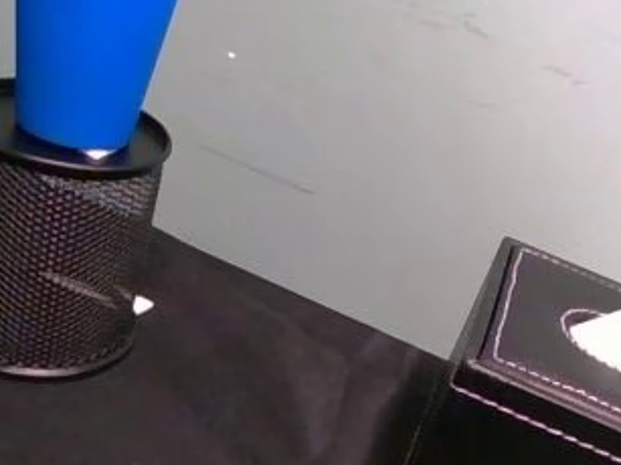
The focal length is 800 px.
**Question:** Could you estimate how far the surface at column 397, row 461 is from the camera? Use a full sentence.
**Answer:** From the viewpoint of this photo, the surface at column 397, row 461 is 34.2 centimetres away.

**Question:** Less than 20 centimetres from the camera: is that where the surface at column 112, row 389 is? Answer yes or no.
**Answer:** No.

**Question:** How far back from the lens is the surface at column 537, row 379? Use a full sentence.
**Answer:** The z-distance from the camera to the surface at column 537, row 379 is 25.2 centimetres.

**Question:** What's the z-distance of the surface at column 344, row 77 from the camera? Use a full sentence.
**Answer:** In camera coordinates, the surface at column 344, row 77 has a depth of 68.0 centimetres.

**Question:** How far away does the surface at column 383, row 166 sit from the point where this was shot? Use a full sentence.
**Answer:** From where the picture was taken, the surface at column 383, row 166 is about 69.1 centimetres away.

